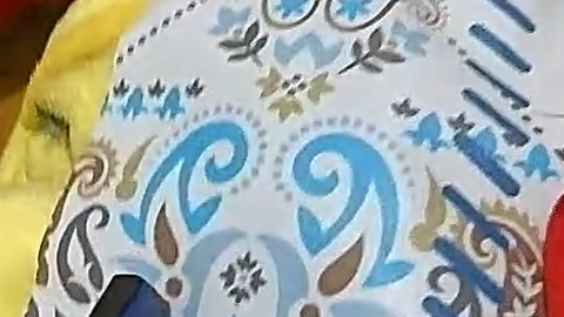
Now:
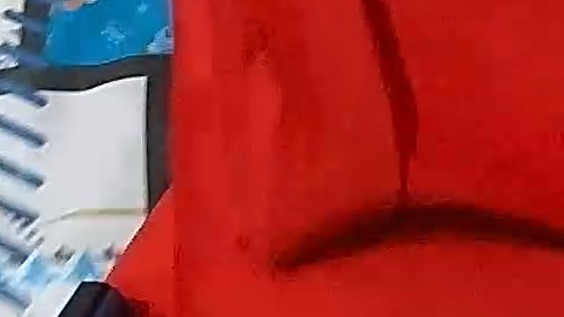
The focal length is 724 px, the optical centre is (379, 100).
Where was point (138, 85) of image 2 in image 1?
out of view
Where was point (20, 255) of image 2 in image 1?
[518, 135]
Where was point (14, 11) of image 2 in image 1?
out of view
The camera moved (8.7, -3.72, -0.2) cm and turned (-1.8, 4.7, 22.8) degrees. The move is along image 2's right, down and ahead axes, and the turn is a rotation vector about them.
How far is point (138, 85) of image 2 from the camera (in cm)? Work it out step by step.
In image 1: out of view, so can't triangulate
Estimated depth ~ 16.1 cm
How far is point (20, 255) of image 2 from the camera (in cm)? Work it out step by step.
In image 1: (518, 135)
Lens distortion: too large to triangulate
Estimated depth ~ 13.2 cm
